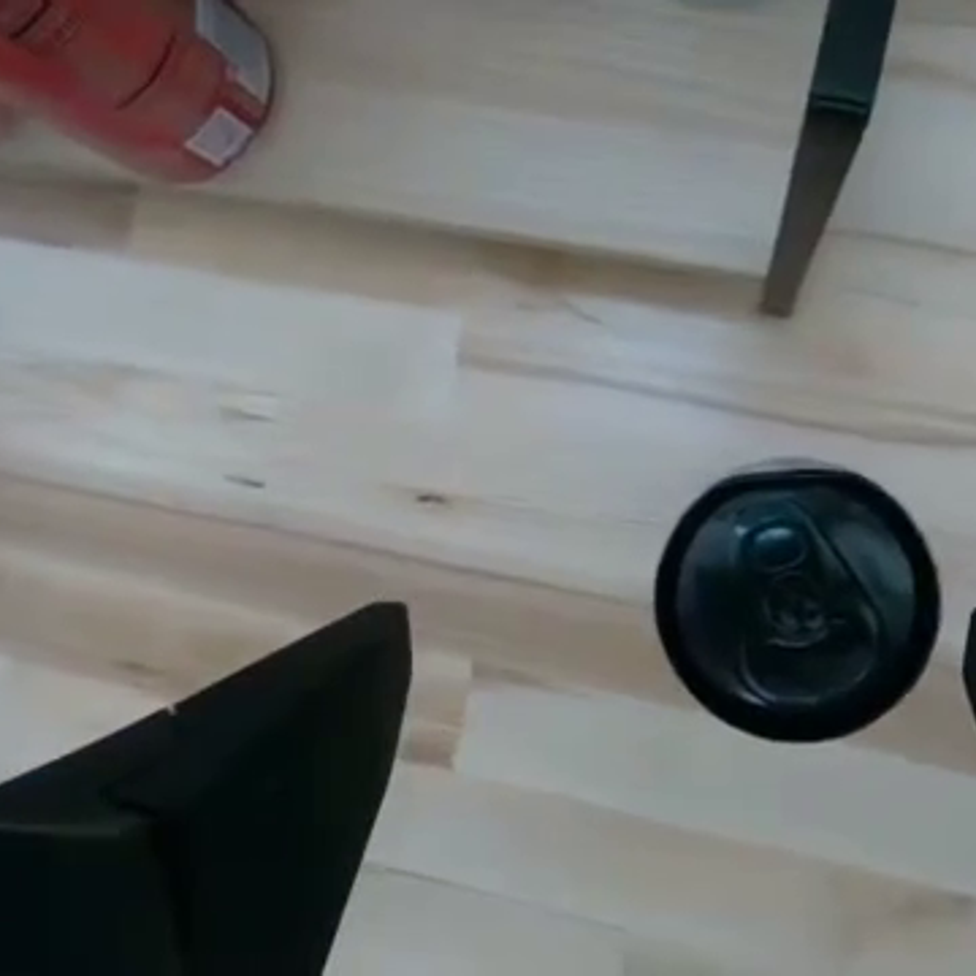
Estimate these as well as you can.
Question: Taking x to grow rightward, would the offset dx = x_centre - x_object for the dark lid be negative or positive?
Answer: negative

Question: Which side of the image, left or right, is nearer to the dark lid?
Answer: right

